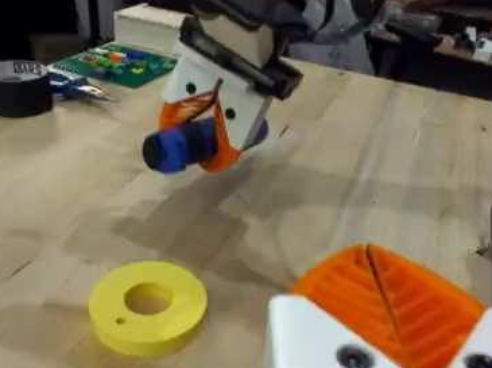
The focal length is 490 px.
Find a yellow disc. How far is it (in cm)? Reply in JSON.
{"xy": [147, 299], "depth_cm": 39.1}
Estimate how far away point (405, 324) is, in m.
0.133
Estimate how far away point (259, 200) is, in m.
0.536
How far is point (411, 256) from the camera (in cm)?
48.1
